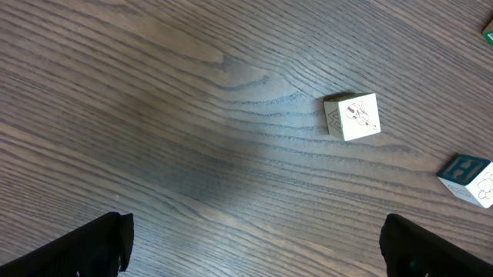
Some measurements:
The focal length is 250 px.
Prompt: Work out how far left or right the drawn-on cube at (466, 174) is from the claw. Report lengths in centimetres. Tell me briefly.
Response: 19.1 centimetres to the right, roughly.

